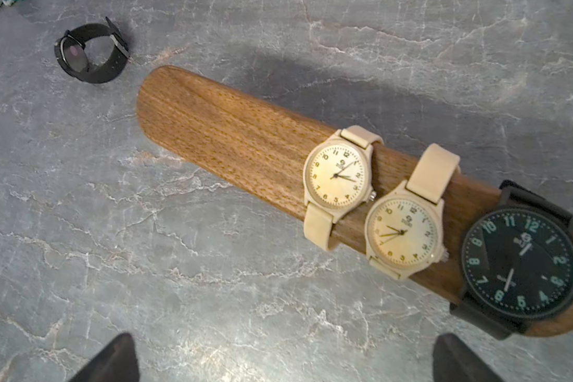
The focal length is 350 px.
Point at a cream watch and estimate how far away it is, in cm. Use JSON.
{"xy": [402, 229], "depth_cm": 14.9}
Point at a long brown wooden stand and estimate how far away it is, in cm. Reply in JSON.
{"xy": [239, 136], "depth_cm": 19.6}
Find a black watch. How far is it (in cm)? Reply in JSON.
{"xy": [520, 255], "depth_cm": 13.1}
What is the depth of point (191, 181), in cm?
30.0
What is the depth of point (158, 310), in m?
0.279
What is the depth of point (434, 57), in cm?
25.3
